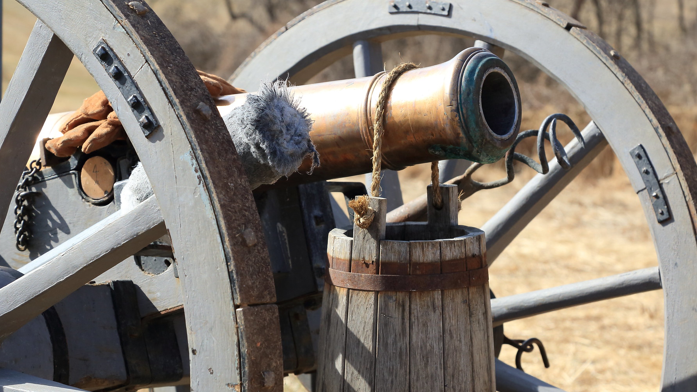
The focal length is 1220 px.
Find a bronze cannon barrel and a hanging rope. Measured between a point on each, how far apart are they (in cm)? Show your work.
Bronze cannon barrel: pixel (411, 117), depth ≈ 178.3 cm
Hanging rope: pixel (377, 147), depth ≈ 176.6 cm
Difference in the image plane ≈ 6.7 cm
Depth difference = 178.3 - 176.6 = 1.7 cm
Straight-line distance = sqrt(difference in the image plane^2 + depth difference^2) = sqrt(6.7^2 + 1.7^2) = 6.9 cm
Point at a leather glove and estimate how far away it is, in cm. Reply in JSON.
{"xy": [107, 124], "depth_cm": 203.0}
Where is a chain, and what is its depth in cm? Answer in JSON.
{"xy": [25, 204], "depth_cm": 220.4}
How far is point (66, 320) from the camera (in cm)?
195.4
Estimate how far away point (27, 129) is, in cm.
187.5
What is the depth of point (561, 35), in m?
2.087
